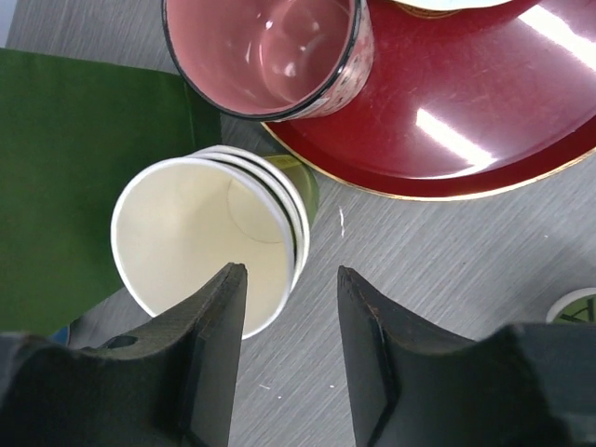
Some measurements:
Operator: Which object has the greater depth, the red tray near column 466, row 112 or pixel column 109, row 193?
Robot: red tray near column 466, row 112
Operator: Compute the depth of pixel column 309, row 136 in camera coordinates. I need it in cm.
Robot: 27.2
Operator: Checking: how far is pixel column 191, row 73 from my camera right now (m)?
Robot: 0.162
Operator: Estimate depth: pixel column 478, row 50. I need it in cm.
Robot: 23.3
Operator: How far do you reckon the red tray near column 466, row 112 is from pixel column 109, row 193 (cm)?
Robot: 22.4
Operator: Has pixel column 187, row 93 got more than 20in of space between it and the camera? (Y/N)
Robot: N
